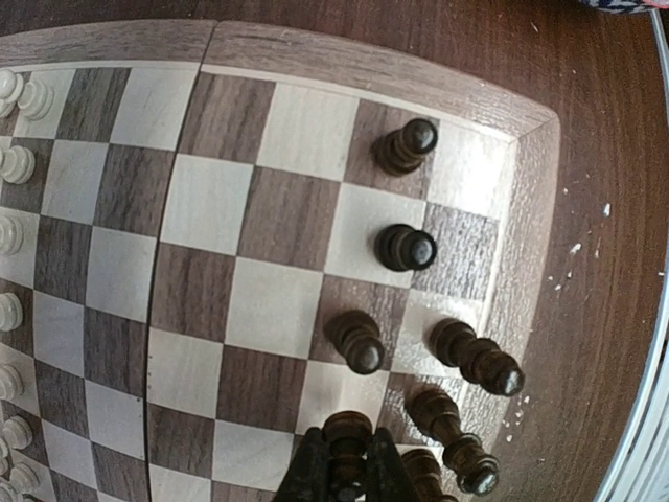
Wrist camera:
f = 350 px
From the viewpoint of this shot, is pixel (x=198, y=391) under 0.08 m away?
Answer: Nope
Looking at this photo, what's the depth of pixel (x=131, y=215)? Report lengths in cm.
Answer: 10.7 cm
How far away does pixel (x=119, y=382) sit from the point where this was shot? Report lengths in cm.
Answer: 11.1 cm
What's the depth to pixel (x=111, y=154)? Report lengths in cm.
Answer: 10.5 cm
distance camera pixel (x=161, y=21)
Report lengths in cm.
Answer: 10.2 cm
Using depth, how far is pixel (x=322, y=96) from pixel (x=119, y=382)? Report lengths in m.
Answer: 0.129 m
